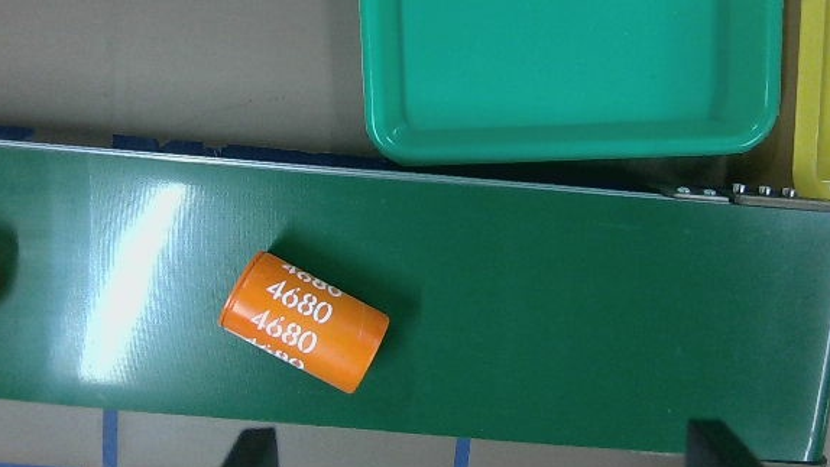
[request] Looking through the wrist camera, on which side of the gripper would you find the orange cylinder at (x=285, y=311): left or right?
[reply] left
[request] Which side of the orange cylinder at (x=285, y=311) is its far side from the gripper, right or left, as the camera sees it?
[reply] left
[request] Which side of the frame, right or left, holds the green tray at (x=567, y=2)?
[reply] right
